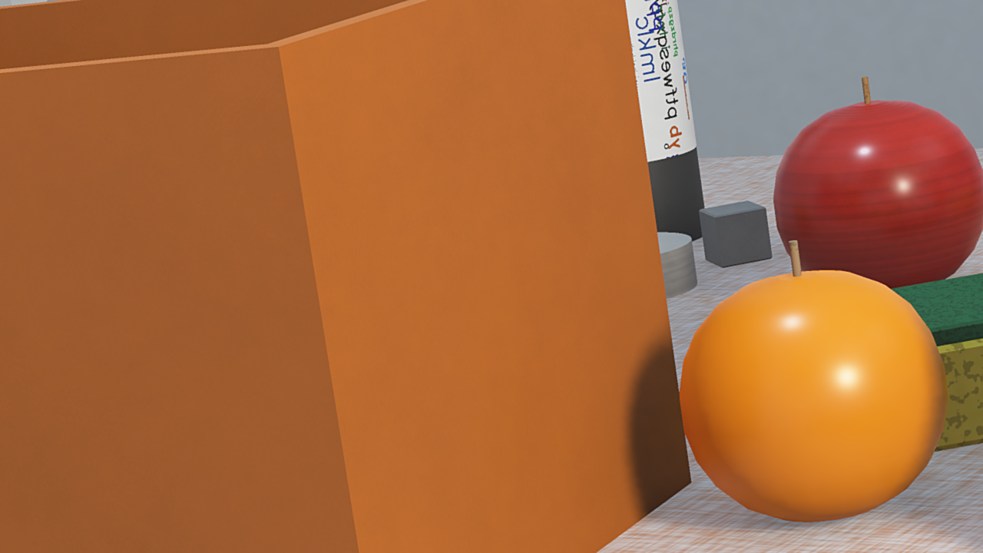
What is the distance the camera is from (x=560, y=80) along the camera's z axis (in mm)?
856

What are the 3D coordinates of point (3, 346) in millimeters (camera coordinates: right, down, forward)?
(-128, 18, 781)

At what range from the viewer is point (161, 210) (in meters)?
0.75

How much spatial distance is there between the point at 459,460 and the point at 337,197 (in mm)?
90

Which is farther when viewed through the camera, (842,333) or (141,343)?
(842,333)

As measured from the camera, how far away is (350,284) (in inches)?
29.40

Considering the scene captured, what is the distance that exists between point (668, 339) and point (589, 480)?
71 millimetres

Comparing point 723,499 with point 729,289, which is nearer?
point 723,499

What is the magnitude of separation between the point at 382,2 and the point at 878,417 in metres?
0.21

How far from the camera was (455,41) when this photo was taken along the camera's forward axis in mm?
801

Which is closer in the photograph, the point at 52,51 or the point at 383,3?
the point at 383,3

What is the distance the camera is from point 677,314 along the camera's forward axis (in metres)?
1.18

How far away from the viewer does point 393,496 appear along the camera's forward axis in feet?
2.50

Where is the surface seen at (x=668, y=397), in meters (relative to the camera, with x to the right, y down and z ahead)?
(0.054, 0.037, 0.913)

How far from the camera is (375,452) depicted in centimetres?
75.4

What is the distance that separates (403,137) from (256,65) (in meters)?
0.06

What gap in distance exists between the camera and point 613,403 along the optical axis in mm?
878
